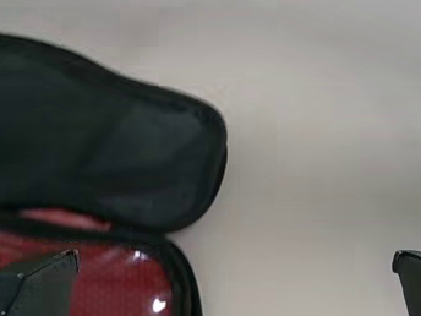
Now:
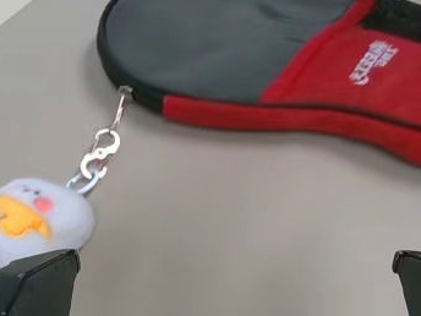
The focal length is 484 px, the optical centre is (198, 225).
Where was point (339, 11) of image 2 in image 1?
[54, 86]
